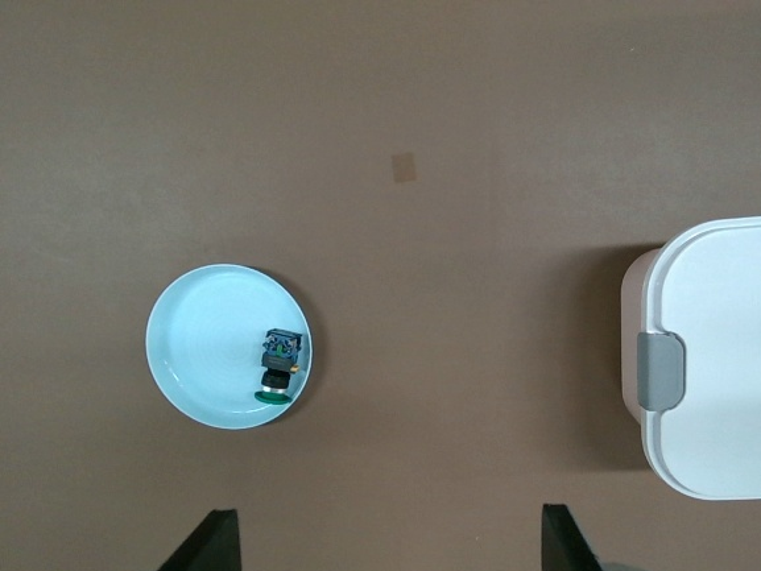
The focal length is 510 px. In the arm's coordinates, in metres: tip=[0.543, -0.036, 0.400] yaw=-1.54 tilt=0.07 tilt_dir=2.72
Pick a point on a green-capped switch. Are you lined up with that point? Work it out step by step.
Green-capped switch: at (278, 365)
Spot straight below the gripper: (428, 322)
Gap right in the image ≈ -0.161 m
Gap up in the image ≈ -0.040 m
Image right, in the arm's axes = (cos(yaw), sin(yaw)) = (cos(-1.54), sin(-1.54)) = (0.031, -1.000)
Image up, in the arm's axes = (-sin(yaw), cos(yaw)) = (1.000, 0.031)
Move = gap right × image right + gap up × image up = -0.161 × (0.031, -1.000) + (-0.040) × (1.000, 0.031) = (-0.045, 0.160) m
New position = tip + move = (0.543, -0.036) + (-0.045, 0.160) = (0.498, 0.124) m
Length of the move = √((-0.045)² + 0.160²) = 0.166 m
Lined up (within 0.02 m)? 0.166 ≥ 0.02, so no
